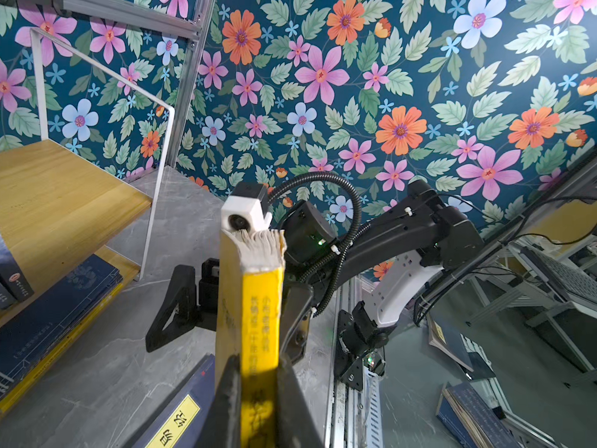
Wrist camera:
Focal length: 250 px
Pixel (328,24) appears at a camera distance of 65.2 cm.
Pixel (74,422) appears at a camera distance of 30.2 cm.
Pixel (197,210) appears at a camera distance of 75.0 cm.
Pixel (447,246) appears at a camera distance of 41.2 cm.
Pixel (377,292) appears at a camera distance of 56.7 cm.
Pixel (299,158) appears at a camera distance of 81.8 cm.
